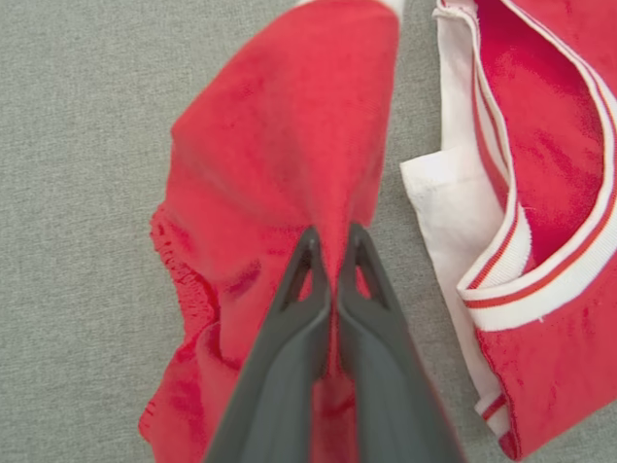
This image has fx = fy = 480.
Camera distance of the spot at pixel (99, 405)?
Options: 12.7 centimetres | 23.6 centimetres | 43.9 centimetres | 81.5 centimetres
23.6 centimetres
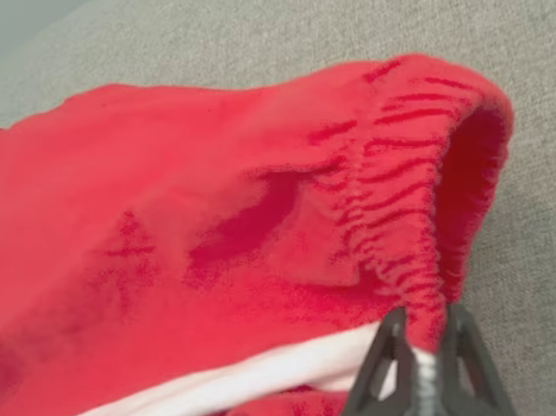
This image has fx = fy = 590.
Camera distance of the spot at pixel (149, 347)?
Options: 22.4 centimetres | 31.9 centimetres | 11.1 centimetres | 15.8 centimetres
15.8 centimetres
